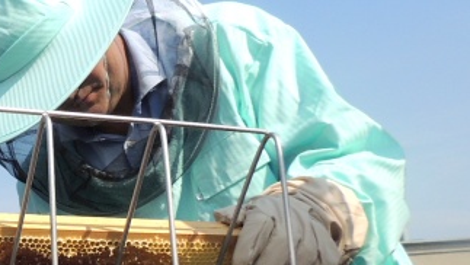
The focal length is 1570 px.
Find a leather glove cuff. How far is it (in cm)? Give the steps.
Location: (332, 211)
Edges: (294, 178), (364, 242)
Size in the image = √((364 - 294)² + (242 - 178)²) = 95 px
Actual size ≈ 13.8 cm
Distance from the camera = focal length · actual size / size in the image = 1570 · 13.8 / 95 = 228.1 cm
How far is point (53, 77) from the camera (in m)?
2.407
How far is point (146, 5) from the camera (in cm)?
267.8
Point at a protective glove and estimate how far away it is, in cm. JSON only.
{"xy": [312, 236], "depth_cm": 221.1}
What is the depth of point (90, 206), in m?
2.655
